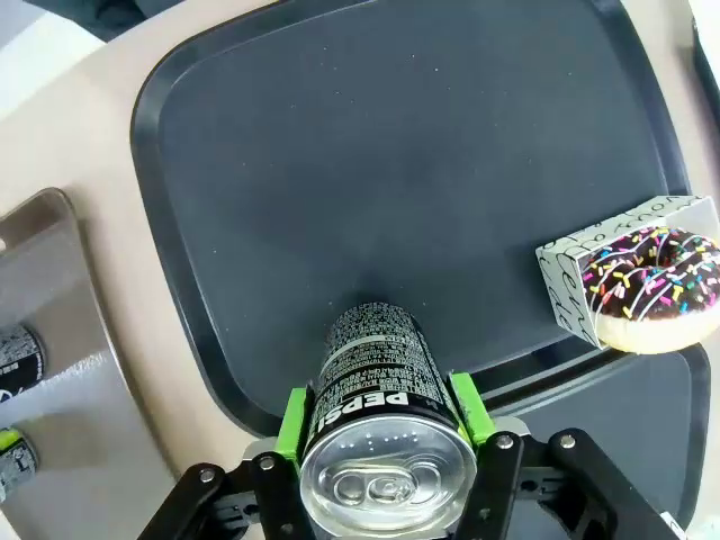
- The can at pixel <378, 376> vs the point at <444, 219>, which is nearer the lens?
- The can at pixel <378, 376>.
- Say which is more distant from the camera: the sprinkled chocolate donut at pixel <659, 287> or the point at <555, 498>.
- The sprinkled chocolate donut at pixel <659, 287>.
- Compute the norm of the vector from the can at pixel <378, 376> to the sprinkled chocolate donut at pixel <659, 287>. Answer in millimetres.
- 139 mm.
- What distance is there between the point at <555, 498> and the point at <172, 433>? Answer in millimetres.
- 251 mm.
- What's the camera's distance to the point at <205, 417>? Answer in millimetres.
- 250 mm.
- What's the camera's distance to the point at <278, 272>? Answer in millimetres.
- 233 mm.
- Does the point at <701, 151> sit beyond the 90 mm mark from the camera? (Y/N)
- Y.
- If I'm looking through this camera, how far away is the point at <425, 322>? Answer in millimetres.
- 236 mm.
